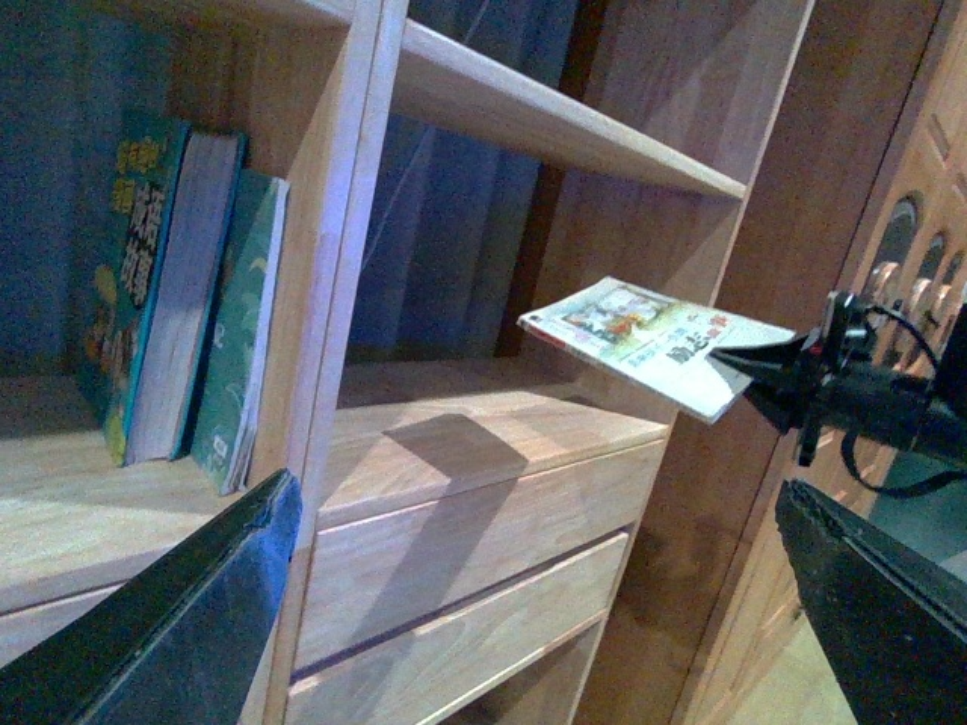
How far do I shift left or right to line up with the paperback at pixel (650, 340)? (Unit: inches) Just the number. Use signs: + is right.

+4.9

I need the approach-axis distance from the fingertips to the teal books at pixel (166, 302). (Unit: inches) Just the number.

12.0

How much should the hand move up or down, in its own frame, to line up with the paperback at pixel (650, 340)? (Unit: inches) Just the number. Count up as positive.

-5.9

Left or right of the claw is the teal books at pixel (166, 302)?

left

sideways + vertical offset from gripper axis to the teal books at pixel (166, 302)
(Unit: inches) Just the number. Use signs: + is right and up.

[-8.9, -3.9]

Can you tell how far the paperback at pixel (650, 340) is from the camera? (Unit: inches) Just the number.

18.8

